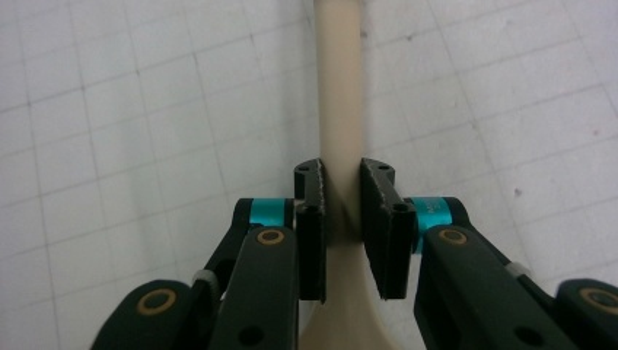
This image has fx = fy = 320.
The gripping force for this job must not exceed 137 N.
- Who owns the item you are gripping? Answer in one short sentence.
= I can't tell from the photo who owns it.
- Can you see whether the point at (x=528, y=177) or the point at (x=280, y=223) is farther from the camera?
= point at (x=528, y=177)
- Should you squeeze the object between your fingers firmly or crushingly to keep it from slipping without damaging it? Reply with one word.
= Firmly
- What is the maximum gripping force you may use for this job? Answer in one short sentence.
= The maximum gripping force is 137 N.
- The point at (x=60, y=102) — depth (meters)? Leave out the unit.
= 0.128
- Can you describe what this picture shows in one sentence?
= Two black gripper fingers with teal parts hold a smooth beige rod that widens at one end, above a pale surface marked with grid lines.
- Distance of the handle near (x=338, y=110) from the lens (meters)? Leave out the unit.
= 0.092
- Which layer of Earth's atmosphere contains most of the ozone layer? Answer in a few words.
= The stratosphere
